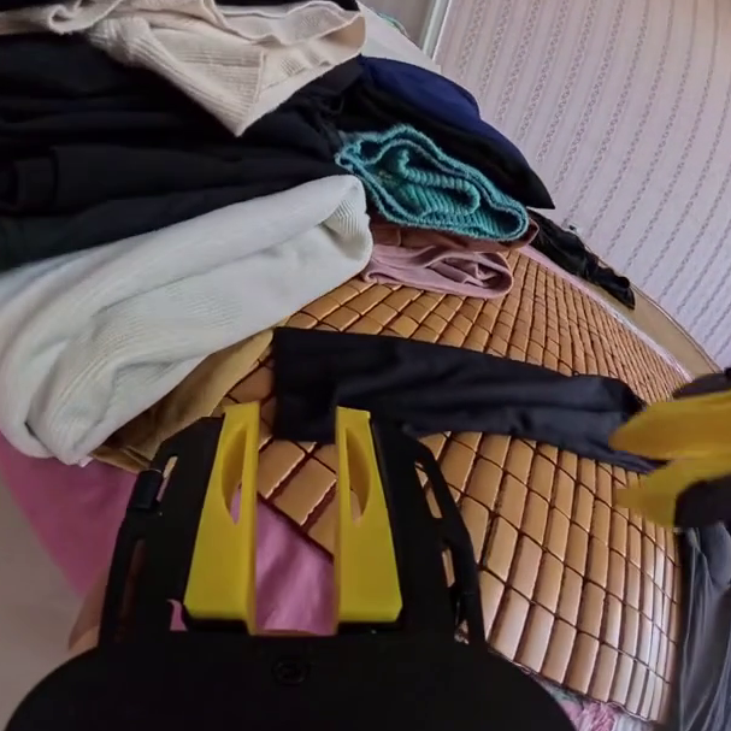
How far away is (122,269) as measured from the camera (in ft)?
0.359

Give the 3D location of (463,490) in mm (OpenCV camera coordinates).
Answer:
(75, 91, 239)

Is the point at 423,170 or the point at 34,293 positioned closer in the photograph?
the point at 34,293

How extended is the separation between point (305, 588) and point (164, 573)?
14.1 centimetres

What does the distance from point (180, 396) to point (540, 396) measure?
0.349 metres

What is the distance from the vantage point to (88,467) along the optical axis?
161 millimetres

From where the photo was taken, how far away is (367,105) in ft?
1.032

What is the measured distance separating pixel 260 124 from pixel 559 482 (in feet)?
1.232

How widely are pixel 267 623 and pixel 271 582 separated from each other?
0.024 m

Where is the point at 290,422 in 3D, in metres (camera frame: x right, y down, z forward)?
(-0.052, 0.040, 0.232)

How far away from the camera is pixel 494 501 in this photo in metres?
0.242

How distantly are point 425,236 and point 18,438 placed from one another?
19.07 inches

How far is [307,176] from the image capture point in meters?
0.230

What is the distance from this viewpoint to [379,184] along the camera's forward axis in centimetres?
37.3

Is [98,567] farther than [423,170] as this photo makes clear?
No

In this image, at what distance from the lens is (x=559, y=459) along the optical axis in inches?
11.92

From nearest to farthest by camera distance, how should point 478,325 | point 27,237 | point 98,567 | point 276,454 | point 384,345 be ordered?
point 27,237
point 98,567
point 276,454
point 384,345
point 478,325

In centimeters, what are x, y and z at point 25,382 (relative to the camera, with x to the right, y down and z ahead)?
(-11.2, 0.2, 7.6)

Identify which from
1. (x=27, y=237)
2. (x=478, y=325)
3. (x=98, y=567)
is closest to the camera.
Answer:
(x=27, y=237)

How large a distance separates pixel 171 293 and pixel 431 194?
0.349 meters

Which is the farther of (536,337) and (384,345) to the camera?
(536,337)

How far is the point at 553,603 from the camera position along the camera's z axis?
195 mm

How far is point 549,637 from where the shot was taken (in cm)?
17.5
